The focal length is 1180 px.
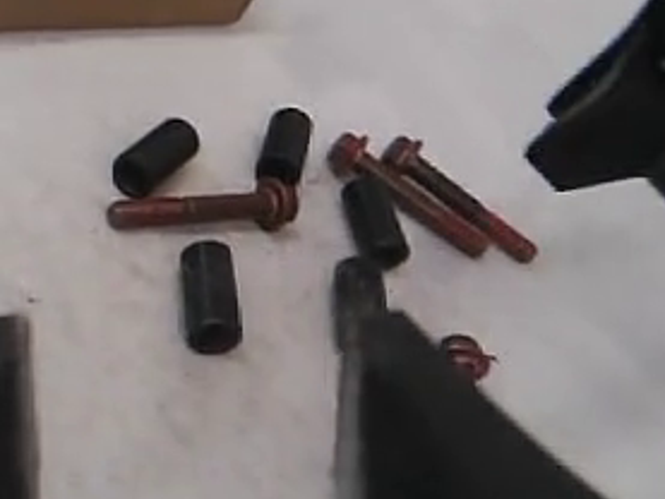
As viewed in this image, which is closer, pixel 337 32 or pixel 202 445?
pixel 202 445

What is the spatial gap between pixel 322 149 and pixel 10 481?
1.269 ft

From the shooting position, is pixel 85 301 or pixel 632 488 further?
pixel 632 488

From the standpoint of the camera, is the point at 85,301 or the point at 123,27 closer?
the point at 85,301

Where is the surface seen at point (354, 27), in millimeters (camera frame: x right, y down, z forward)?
(11, -106, 569)

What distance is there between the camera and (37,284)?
1.196 feet

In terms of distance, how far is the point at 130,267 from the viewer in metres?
0.390

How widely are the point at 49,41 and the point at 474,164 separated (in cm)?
20.2

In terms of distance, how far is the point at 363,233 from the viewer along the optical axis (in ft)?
1.486

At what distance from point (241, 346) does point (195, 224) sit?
1.97 inches

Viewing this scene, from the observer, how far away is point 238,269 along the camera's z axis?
0.418 metres

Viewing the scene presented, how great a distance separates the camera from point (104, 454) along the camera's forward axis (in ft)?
1.117

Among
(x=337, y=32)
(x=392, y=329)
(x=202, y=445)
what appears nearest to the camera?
(x=392, y=329)

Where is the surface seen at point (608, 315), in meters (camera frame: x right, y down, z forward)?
(0.111, 0.025, 0.517)

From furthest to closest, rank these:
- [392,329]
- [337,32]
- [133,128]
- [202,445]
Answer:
[337,32], [133,128], [202,445], [392,329]

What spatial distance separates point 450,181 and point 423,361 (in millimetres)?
396

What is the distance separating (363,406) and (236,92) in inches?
15.11

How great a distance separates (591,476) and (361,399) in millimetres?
350

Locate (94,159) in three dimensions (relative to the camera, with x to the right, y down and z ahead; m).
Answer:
(-0.084, -0.031, 0.414)

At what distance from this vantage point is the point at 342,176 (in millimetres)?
485

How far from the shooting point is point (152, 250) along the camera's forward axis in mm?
400

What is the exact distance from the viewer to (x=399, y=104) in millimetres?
542

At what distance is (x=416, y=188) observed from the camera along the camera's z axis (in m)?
0.485
